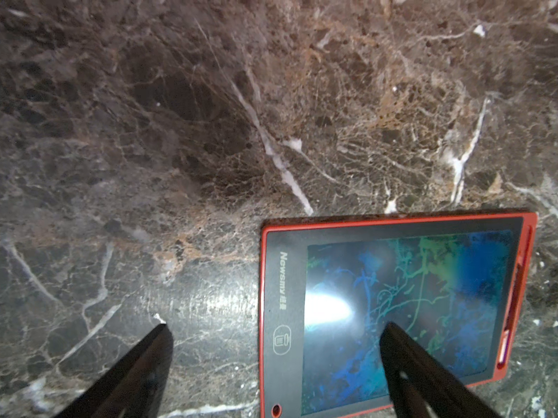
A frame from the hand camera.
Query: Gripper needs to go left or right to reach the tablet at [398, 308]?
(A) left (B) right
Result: (B)
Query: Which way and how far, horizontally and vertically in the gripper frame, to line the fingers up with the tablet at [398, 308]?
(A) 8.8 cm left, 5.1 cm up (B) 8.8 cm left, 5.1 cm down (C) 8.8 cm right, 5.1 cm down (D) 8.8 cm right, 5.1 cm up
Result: (C)
